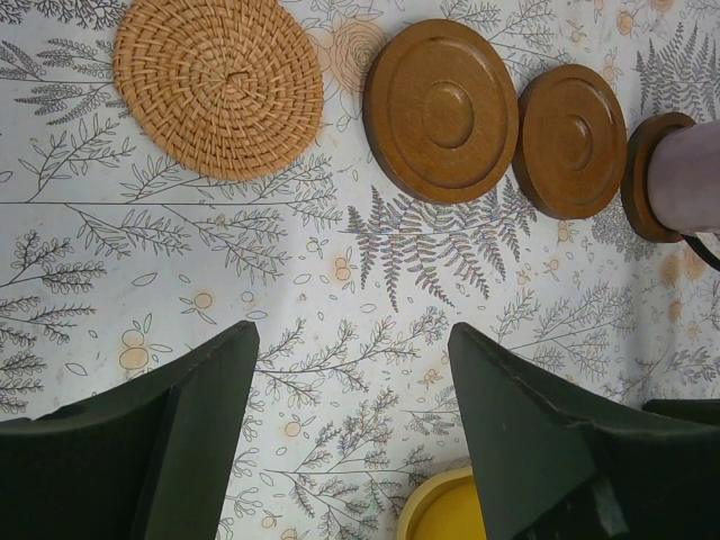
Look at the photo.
Operator: The woven tan coaster at [219, 84] vs pixel [480, 210]: is the first one farther from the camera?
Robot: nope
Operator: What is the depth value of pixel [696, 86] (cm)? No need to be exact. Tell me briefly.
Robot: Its depth is about 39 centimetres.
Operator: How far away does pixel [448, 455] sit from the point where this was shot (cm)? No need to be exact. Tell me briefly.
Robot: 30 centimetres.
Operator: nearer the camera? pixel [308, 212] or pixel [105, 362]
Tell me briefly.
Robot: Pixel [105, 362], by the look of it.
